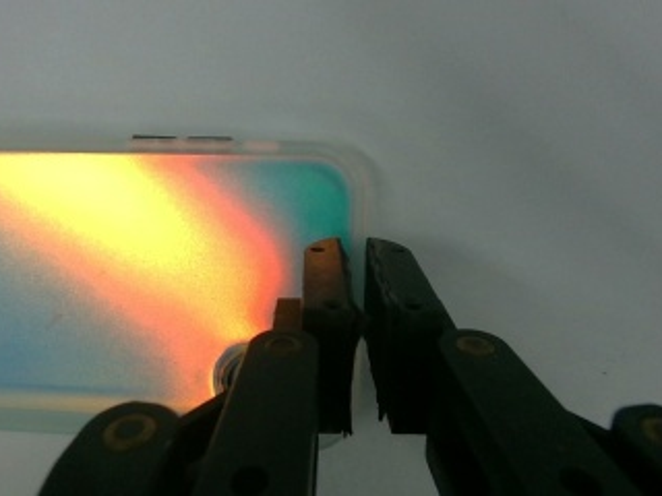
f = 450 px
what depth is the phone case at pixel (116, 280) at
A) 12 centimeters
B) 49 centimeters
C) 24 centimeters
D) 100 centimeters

A) 12 centimeters

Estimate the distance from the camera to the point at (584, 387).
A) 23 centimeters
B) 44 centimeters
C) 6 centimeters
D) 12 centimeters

D) 12 centimeters

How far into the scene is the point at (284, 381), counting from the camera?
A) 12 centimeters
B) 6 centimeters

B) 6 centimeters

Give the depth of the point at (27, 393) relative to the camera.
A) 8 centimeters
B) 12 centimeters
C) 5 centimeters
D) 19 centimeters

B) 12 centimeters

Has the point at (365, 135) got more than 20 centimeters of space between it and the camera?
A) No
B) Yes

A) No

